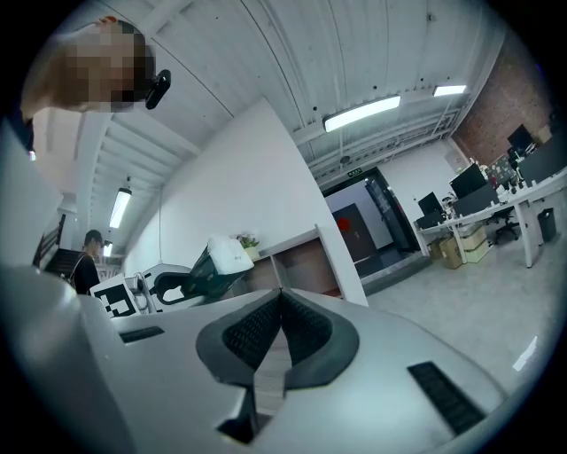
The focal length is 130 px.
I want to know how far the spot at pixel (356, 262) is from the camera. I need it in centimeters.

328.9 centimeters.

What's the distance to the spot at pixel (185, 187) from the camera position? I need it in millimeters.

1313 millimeters.

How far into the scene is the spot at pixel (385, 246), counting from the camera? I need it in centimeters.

311.6 centimeters.

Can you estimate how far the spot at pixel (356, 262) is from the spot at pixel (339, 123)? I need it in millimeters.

3242 millimeters.

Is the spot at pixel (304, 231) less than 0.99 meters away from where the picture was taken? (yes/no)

Yes.

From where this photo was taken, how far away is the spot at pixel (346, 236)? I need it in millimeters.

3527 millimeters.

